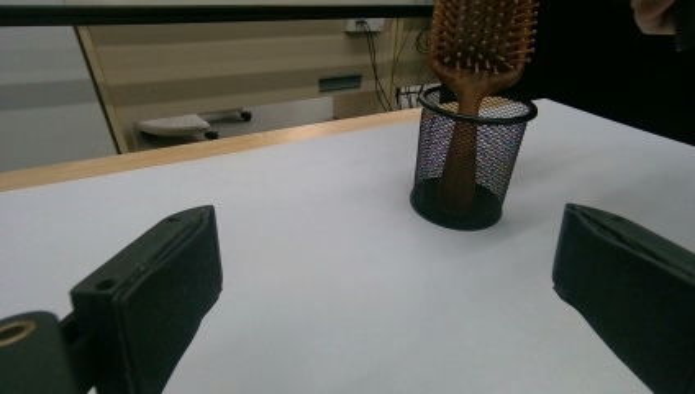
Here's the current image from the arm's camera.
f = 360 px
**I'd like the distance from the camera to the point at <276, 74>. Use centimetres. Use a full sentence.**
Relative to the camera, the point at <276, 74> sits at a depth of 141.4 cm.

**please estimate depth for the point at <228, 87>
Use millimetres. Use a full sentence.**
The depth of the point at <228, 87> is 1356 mm.

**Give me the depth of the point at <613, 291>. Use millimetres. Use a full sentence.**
The point at <613, 291> is at a depth of 74 mm.

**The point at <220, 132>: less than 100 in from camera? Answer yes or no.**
Yes.

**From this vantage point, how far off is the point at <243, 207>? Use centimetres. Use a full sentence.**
The distance between the lens and the point at <243, 207> is 31.5 cm.

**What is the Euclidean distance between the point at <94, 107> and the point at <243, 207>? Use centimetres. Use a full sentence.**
The distance separating the point at <94, 107> and the point at <243, 207> is roughly 115.4 cm.

